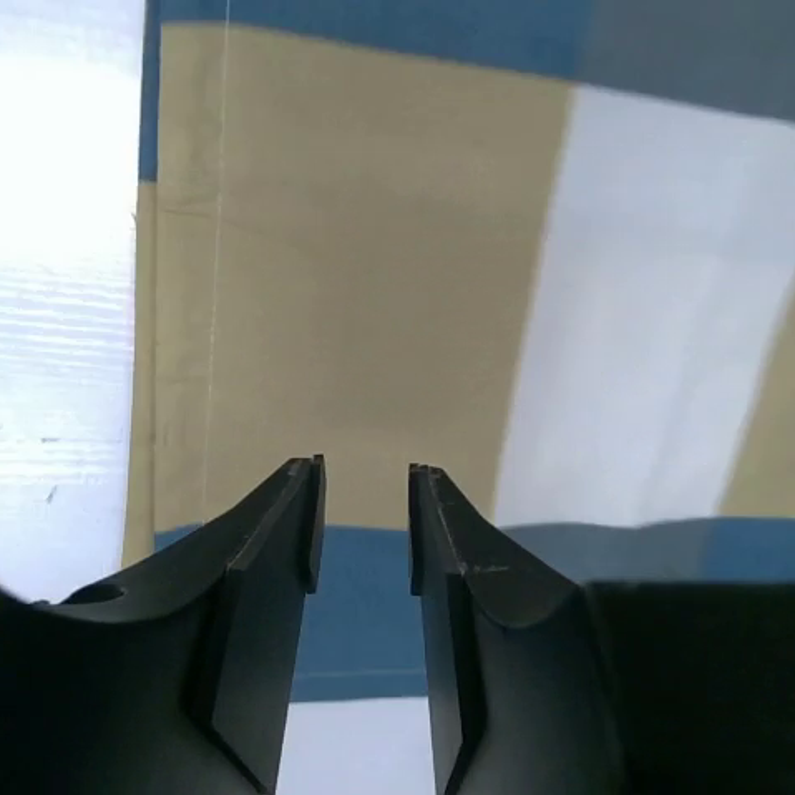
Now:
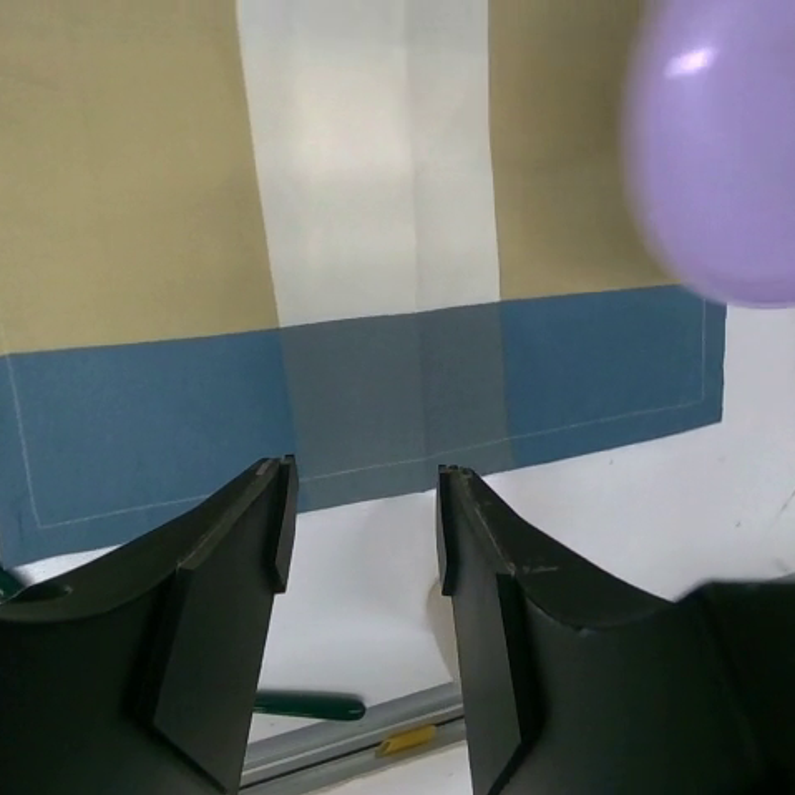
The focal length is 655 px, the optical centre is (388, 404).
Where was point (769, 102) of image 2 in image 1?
out of view
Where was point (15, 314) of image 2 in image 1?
[222, 487]
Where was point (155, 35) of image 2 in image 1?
[452, 213]
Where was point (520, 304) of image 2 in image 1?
[737, 526]
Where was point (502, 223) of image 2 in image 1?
[750, 446]
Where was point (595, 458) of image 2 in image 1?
hidden
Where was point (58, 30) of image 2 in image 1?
[348, 197]
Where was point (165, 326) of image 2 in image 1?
[372, 514]
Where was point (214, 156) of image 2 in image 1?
[476, 350]
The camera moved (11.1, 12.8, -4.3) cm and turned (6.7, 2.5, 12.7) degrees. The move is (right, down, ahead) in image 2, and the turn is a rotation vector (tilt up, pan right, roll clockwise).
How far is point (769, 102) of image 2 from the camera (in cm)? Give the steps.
In image 1: out of view, so can't triangulate
Depth ≈ 25.5 cm
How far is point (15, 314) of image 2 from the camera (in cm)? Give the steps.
In image 1: (222, 487)
Lens distortion: small
Without the rotation = (222, 487) rotated by (-6.7, -2.5, -12.7) degrees = (219, 607)
Disparity in y = 607 - 314 = 293 px
Pixels from centre = 607 - 404 = 203 px
Depth = (focal length * move down - pixels from centre * move ahead) / disparity = (655 * 12.8 - 203 * (-4.3)) / 293 = (8384 - (-872.9)) / 293 = 9256.9 / 293 = 31.6 cm
